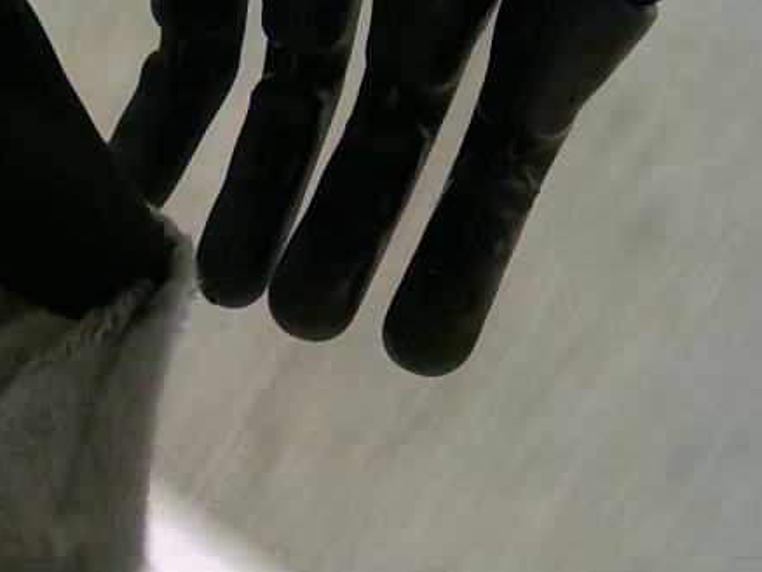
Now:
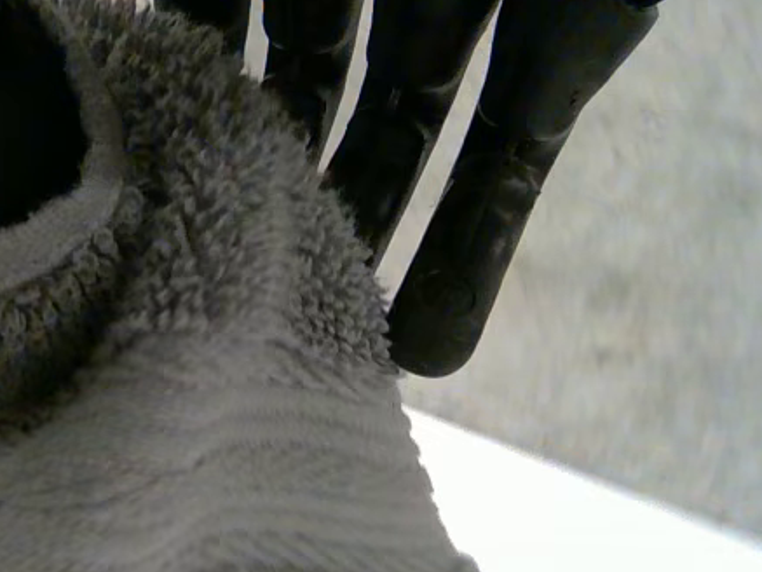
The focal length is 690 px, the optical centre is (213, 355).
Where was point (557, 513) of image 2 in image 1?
out of view
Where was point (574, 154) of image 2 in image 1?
[706, 488]
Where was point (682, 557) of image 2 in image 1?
out of view
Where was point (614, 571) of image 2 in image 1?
out of view
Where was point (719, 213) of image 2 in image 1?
out of view
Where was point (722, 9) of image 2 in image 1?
out of view
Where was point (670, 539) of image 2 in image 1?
out of view
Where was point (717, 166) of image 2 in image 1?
out of view
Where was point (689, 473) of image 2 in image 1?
out of view
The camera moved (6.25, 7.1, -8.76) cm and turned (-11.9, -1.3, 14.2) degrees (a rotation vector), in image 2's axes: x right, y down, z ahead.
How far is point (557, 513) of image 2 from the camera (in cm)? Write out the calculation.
Match in image 1: out of view, so can't triangulate
Estimated depth ≈ 51.6 cm
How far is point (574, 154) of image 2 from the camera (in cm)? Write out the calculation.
Match in image 1: (706, 488)
Lens distortion: small
Without the rotation = (706, 488) rotated by (11.9, 1.3, -14.2) degrees = (730, 217)
Shift in x = 730 - 574 = 156 px
Pixels from centre = 730 - 213 = 517 px
Depth = (focal length · move right - pixels from centre · move ahead) / shift = (690 · 6.25 - 517 · (-8.76)) / 156 = (4312.5 - (-4528.92)) / 156 = 8841.42 / 156 = 56.7 cm
